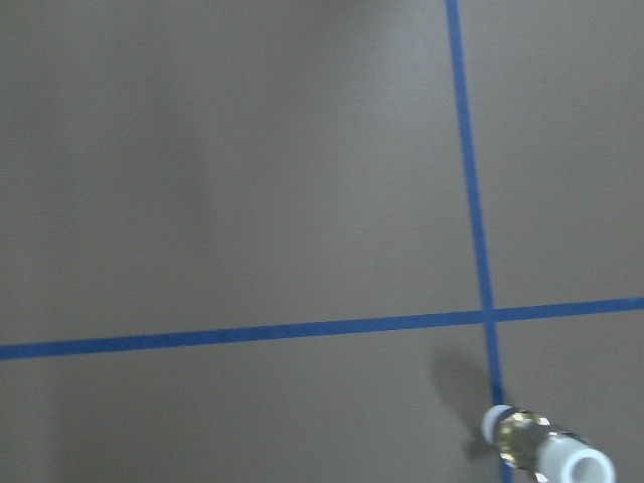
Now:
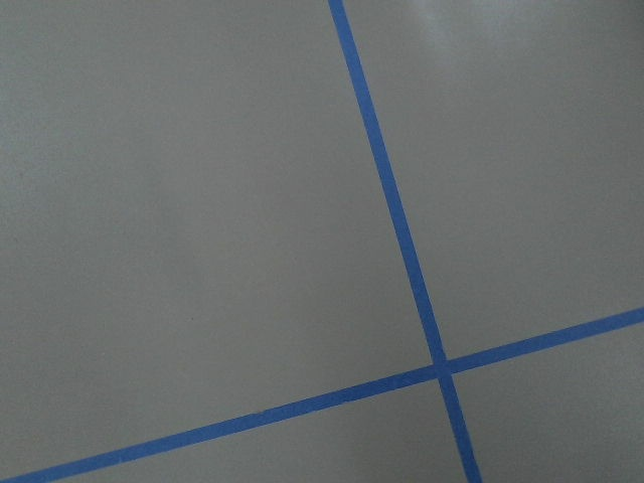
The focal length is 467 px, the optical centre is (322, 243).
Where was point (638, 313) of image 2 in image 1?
[170, 340]
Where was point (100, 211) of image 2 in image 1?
out of view
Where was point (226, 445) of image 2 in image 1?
out of view
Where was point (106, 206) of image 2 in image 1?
out of view
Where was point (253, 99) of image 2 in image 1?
out of view
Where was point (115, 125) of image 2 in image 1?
out of view
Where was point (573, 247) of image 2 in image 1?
[122, 264]
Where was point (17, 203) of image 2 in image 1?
out of view
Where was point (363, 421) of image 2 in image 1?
out of view
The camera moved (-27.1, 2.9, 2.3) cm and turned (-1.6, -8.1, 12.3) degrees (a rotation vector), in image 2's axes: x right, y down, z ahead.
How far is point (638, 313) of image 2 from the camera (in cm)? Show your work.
In image 1: (170, 340)
Lens distortion: small
With the camera's turn undone = (170, 340) rotated by (1.6, 8.1, -12.3) degrees = (262, 346)
Disparity in x = 262 - 638 = -376 px
Pixels from centre = 262 - 322 = -60 px
Depth = (focal length · move right - pixels from centre · move ahead) / disparity = (467 · (-27.1) - (-60) · 2.3) / (-376) = (-12655.7 - (-138)) / (-376) = -12517.7 / (-376) = 33.3 cm
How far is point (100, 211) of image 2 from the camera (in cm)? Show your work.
In image 1: out of view, so can't triangulate
Estimated depth ≈ 35.2 cm
